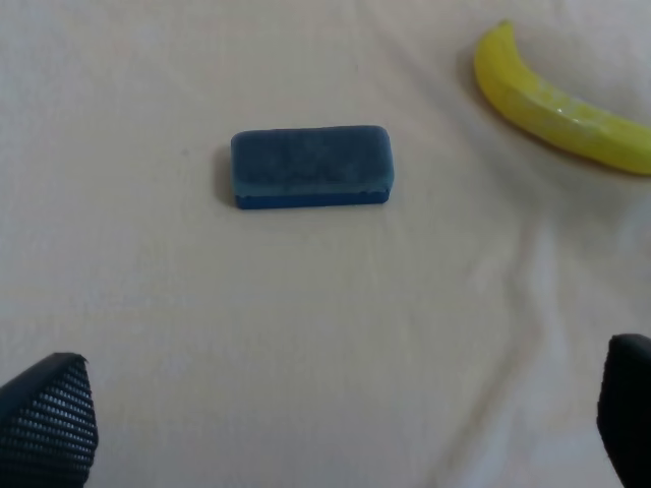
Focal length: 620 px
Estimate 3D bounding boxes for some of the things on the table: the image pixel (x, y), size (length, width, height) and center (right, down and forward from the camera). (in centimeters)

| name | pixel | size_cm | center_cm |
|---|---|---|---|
| blue rectangular eraser | [353, 165] | [11.2, 5.4, 2.6] | [-0.9, -5.3, 44.7] |

